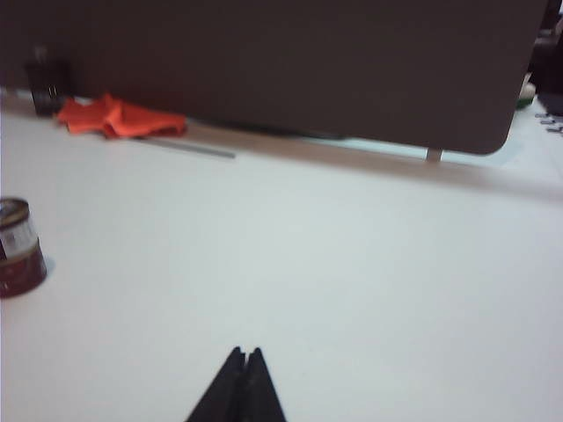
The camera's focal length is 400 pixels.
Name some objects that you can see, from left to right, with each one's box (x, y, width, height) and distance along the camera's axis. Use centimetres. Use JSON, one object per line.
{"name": "dark red jar", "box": [0, 198, 47, 100], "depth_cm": 35.6}
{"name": "orange cloth", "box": [57, 94, 129, 44], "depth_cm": 76.0}

